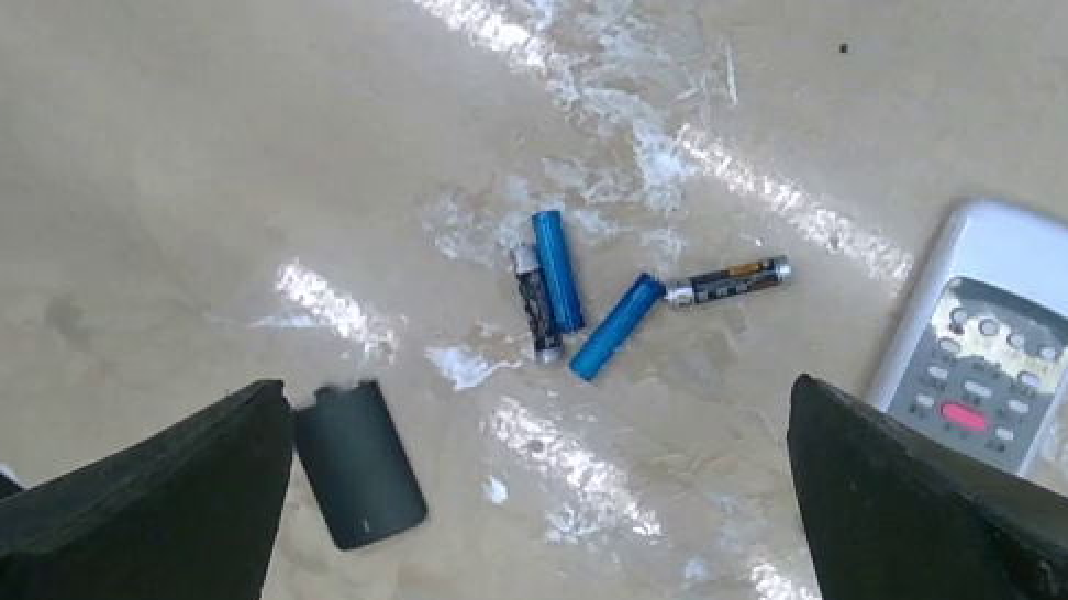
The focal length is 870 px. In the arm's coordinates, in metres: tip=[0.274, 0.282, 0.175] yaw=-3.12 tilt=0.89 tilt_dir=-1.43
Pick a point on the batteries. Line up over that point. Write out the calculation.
Batteries: at (612, 328)
Where the gripper would land: (609, 349)
Offset right in the picture ~ 0.000 m
Offset up in the picture ~ 0.008 m
Picture right, in the arm's axes = (cos(yaw), sin(yaw)) = (cos(-3.12), sin(-3.12)) = (-1.000, -0.022)
Picture up, in the arm's axes = (-sin(yaw), cos(yaw)) = (0.022, -1.000)
Move = offset right * picture right + offset up * picture up = 0.000 * (-1.000, -0.022) + 0.008 * (0.022, -1.000) = (0.000, -0.008) m
Target = tip + move = (0.274, 0.282) + (0.000, -0.008) = (0.274, 0.274) m
Distance to move = sqrt(0.000**2 + (-0.008)**2) = 0.008 m
Lined up to begin with (within 0.02 m)? 0.008 < 0.02, so yes
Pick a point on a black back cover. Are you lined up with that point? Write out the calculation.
Black back cover: at (359, 462)
Where the gripper would land: (609, 349)
Offset right in the picture ~ -0.093 m
Offset up in the picture ~ -0.042 m
Picture right, in the arm's axes = (cos(yaw), sin(yaw)) = (cos(-3.12), sin(-3.12)) = (-1.000, -0.022)
Picture up, in the arm's axes = (-sin(yaw), cos(yaw)) = (0.022, -1.000)
Move = offset right * picture right + offset up * picture up = -0.093 * (-1.000, -0.022) + (-0.042) * (0.022, -1.000) = (0.092, 0.044) m
Target = tip + move = (0.274, 0.282) + (0.092, 0.044) = (0.366, 0.326) m
Distance to move = sqrt(0.092**2 + 0.044**2) = 0.102 m
Lined up (within 0.02 m)? 0.102 >= 0.02, so no
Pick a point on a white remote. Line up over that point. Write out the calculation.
White remote: at (983, 337)
Where the gripper would land: (609, 349)
Offset right in the picture ~ 0.119 m
Offset up in the picture ~ 0.005 m
Picture right, in the arm's axes = (cos(yaw), sin(yaw)) = (cos(-3.12), sin(-3.12)) = (-1.000, -0.022)
Picture up, in the arm's axes = (-sin(yaw), cos(yaw)) = (0.022, -1.000)
Move = offset right * picture right + offset up * picture up = 0.119 * (-1.000, -0.022) + 0.005 * (0.022, -1.000) = (-0.119, -0.008) m
Target = tip + move = (0.274, 0.282) + (-0.119, -0.008) = (0.155, 0.274) m
Distance to move = sqrt((-0.119)**2 + (-0.008)**2) = 0.119 m
Lined up to begin with (within 0.02 m)? 0.119 >= 0.02, so no
